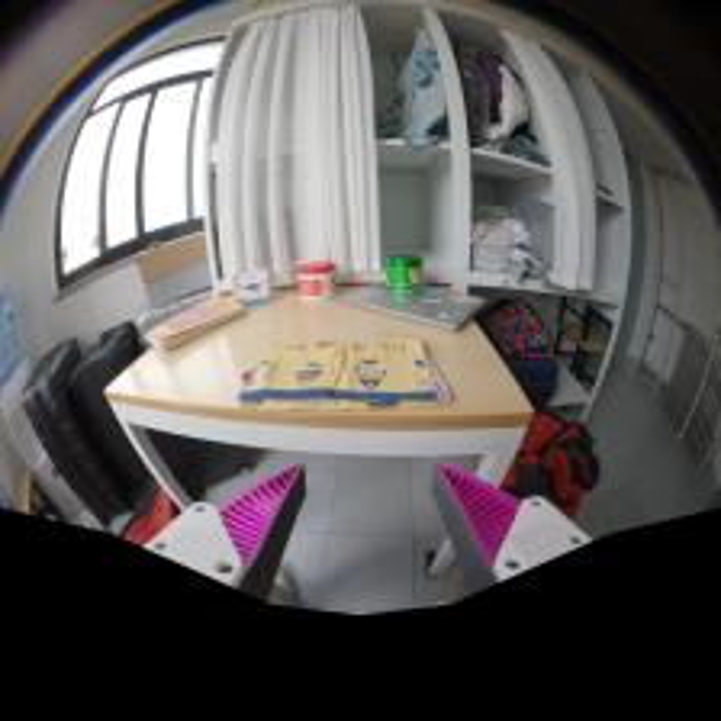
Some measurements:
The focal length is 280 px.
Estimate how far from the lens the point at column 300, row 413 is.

Depth: 32.3 cm.

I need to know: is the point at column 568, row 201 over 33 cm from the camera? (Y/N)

Y

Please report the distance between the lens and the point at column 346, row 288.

Approximately 79.7 cm.

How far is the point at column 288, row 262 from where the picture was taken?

Somewhere near 76.9 cm.

